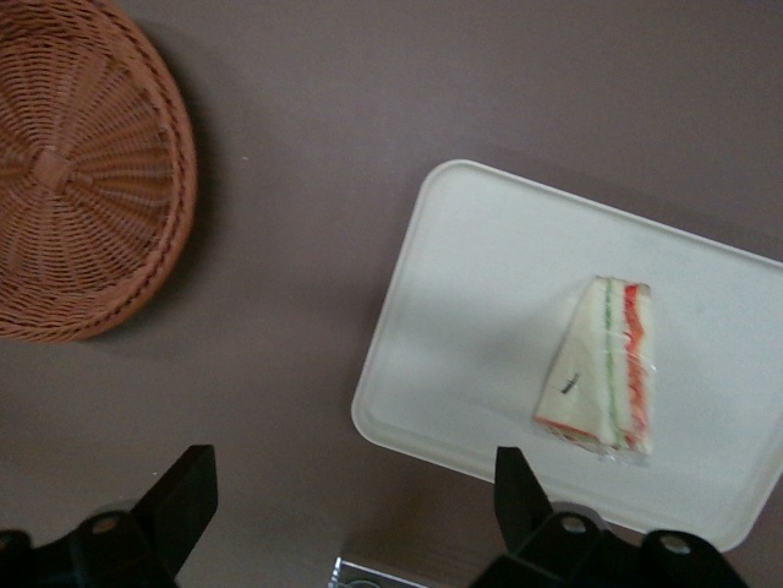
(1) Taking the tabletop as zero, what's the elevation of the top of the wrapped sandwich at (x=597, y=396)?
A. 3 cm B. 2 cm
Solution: A.
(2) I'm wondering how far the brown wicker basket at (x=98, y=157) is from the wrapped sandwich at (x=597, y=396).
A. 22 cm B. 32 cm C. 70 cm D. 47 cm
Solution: D.
